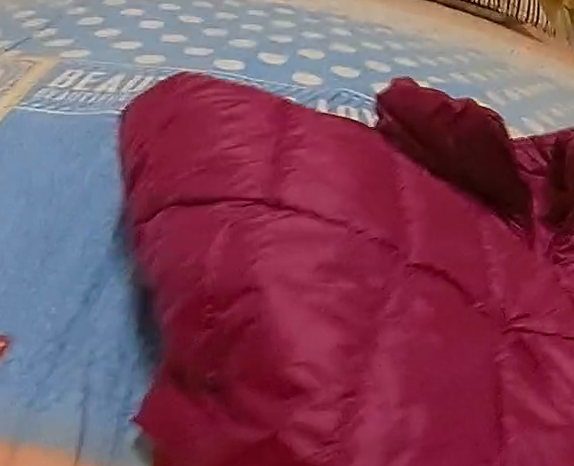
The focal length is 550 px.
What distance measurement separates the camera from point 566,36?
1.503 meters

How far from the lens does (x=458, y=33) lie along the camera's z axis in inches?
36.79

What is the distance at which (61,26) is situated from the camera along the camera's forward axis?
0.562 meters

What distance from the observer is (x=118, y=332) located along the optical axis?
0.699ft

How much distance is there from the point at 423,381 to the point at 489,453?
0.096 feet

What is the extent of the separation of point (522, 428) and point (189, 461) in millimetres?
102

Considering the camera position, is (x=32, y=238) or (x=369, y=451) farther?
(x=32, y=238)

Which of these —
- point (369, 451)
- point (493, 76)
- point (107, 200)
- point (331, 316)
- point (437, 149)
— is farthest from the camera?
point (493, 76)

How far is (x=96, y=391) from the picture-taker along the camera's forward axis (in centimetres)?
18.7

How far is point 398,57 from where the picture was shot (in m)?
0.650

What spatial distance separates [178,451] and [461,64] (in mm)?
702

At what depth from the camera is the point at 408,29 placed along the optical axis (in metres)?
0.837

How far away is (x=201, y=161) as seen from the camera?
0.193 metres

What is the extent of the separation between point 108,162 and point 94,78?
0.494 ft

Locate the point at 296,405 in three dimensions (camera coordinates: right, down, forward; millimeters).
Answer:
(3, 43, 132)

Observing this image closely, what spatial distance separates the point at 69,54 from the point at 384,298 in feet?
1.436

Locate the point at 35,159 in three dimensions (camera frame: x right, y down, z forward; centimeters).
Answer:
(-15.0, -5.0, 30.9)

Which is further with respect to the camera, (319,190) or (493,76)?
(493,76)

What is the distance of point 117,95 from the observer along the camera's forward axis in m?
0.403

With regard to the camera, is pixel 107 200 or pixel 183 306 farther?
pixel 107 200

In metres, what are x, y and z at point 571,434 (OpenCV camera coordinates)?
(0.098, 0.062, 0.159)

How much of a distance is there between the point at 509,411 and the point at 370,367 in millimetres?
52

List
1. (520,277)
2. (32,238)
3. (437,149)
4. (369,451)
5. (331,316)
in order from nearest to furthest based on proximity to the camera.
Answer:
(369,451)
(331,316)
(520,277)
(32,238)
(437,149)
